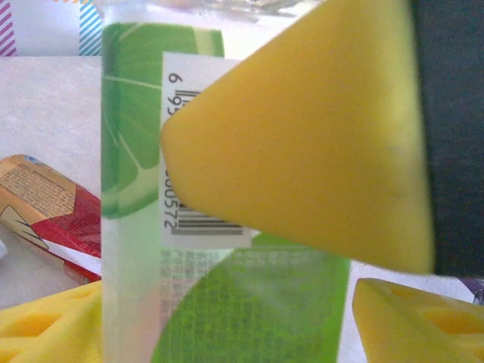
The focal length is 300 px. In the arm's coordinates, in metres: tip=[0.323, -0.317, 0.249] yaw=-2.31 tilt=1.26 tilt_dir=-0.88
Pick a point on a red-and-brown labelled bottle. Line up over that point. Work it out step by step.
Red-and-brown labelled bottle: at (45, 204)
Spot straight below the gripper: below the picture
Offset right in the picture ≈ -0.108 m
Offset up in the picture ≈ 0.121 m
Picture right, in the arm's axes = (cos(yaw), sin(yaw)) = (cos(-2.31), sin(-2.31)) = (-0.674, -0.739)
Picture up, in the arm's axes = (-sin(yaw), cos(yaw)) = (0.739, -0.674)
Move = offset right × picture right + offset up × picture up = -0.108 × (-0.674, -0.739) + 0.121 × (0.739, -0.674) = (0.162, -0.002) m
New position = tip + move = (0.323, -0.317) + (0.162, -0.002) = (0.485, -0.319) m
Length of the move = √(0.162² + (-0.002)²) = 0.162 m
Lined up to begin with (within 0.02 m)? 0.162 ≥ 0.02, so no
